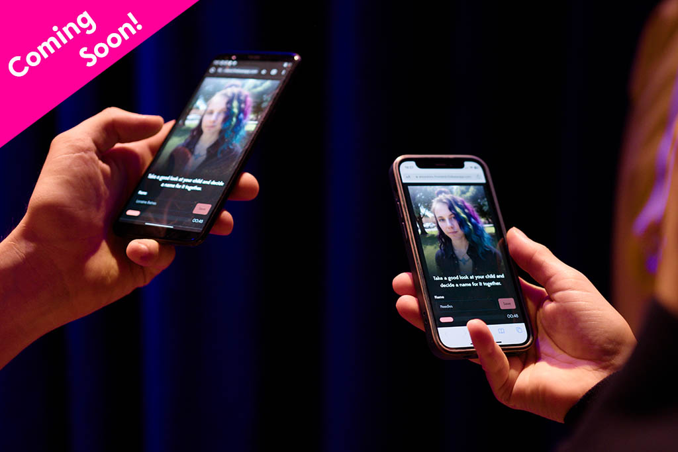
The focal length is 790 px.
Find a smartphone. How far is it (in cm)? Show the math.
Position in the image: (459, 253)
Endpoints: (428, 155), (506, 352)
Size in the image = √((506 - 428)² + (352 - 155)²) = 212 px
Actual size ≈ 14.6 cm
Distance = focal length × actual size / size in the image = 790 × 14.6 / 212 = 54.4 cm
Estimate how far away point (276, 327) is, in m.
0.718
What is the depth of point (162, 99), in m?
0.700
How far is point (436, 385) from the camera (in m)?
0.695
